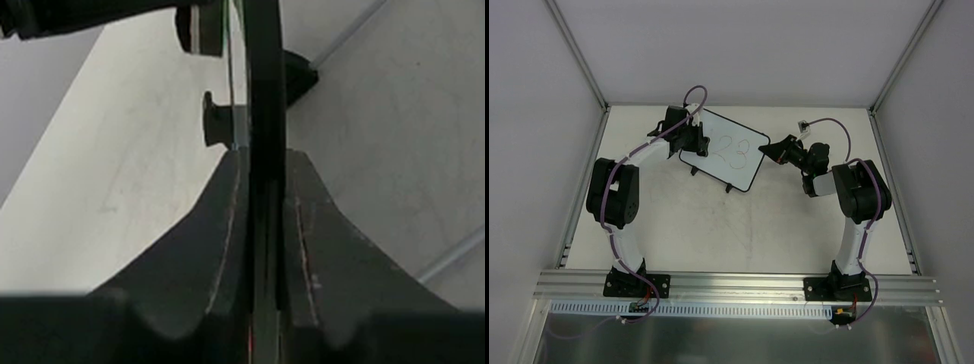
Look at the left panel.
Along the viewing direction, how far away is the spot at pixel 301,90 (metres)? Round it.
0.39 m
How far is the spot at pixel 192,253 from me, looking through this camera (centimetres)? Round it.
9 cm
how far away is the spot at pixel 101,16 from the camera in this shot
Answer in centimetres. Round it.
33 cm
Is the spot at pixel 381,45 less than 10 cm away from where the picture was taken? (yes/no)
no
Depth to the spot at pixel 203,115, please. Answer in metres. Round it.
0.47 m
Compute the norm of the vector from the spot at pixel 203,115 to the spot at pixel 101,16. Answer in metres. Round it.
0.15 m
